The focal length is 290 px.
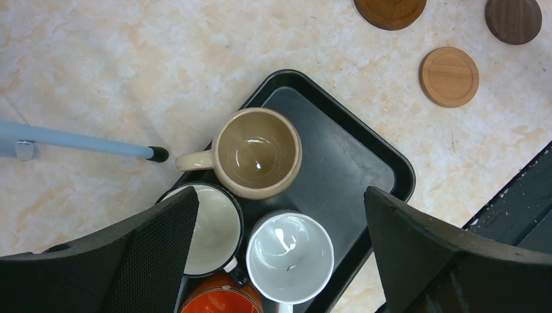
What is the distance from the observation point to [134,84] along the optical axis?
0.378m

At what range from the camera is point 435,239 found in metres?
0.080

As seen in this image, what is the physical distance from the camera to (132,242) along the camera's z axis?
85 millimetres

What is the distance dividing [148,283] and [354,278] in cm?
31.0

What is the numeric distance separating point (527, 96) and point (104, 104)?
60.1 cm

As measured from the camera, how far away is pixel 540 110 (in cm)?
42.4

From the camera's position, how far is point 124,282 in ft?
0.265

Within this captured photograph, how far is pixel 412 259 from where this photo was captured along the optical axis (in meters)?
0.094

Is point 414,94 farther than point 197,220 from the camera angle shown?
Yes

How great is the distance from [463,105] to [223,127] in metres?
0.351

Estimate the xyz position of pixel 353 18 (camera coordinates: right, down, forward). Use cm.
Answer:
(11.2, -20.0, 41.5)

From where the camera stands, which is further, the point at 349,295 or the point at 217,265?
the point at 349,295

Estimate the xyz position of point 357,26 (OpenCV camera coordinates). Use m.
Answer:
(0.117, -0.188, 0.414)

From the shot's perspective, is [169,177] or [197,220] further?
[169,177]

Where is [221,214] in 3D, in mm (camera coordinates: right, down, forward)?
(-53, 56, 281)

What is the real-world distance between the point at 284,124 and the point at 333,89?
0.138 m

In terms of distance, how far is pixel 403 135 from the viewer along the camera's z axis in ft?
1.318

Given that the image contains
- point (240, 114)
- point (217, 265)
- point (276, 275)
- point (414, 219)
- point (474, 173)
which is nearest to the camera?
point (414, 219)

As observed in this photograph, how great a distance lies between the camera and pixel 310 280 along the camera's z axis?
30.5cm

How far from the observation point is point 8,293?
5.1 cm

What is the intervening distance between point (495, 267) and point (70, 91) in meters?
0.451

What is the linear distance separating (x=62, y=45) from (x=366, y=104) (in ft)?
1.349

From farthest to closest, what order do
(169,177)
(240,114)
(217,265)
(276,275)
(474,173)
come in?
1. (474,173)
2. (169,177)
3. (276,275)
4. (240,114)
5. (217,265)
